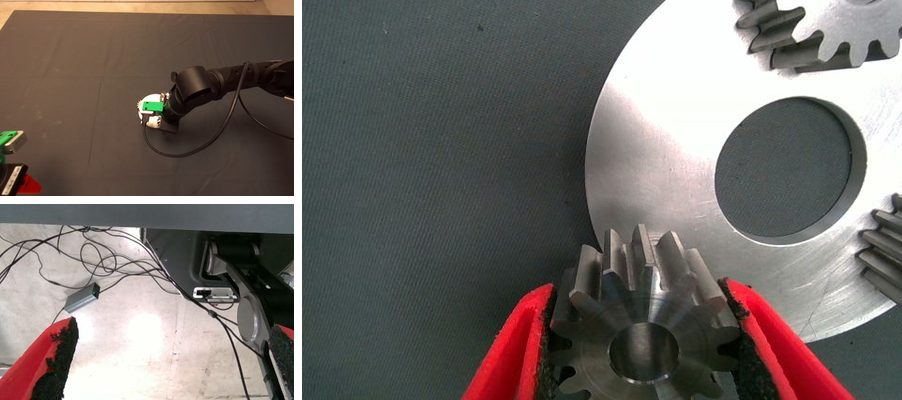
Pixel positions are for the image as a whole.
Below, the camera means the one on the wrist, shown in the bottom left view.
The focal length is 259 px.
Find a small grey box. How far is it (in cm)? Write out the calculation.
Position in the image: (82, 298)
Edge pixels: (63, 308), (99, 288)
Size in pixels = sqrt((99 - 63)^2 + (308 - 288)^2) = 41 px
Physical size: about 23.7 cm
Distance = focal length * physical size / size in pixels = 259 * 23.7 / 41 = 149.7 cm
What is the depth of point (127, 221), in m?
0.227
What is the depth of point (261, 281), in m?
0.802
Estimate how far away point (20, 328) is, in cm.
166.5
